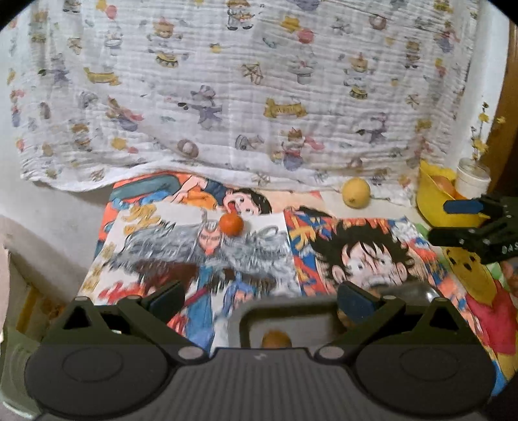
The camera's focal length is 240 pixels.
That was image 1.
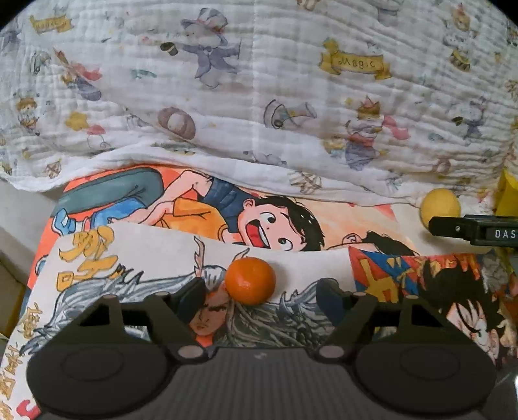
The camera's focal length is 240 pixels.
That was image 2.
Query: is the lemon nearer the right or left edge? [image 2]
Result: right
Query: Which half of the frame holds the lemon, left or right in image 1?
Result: right
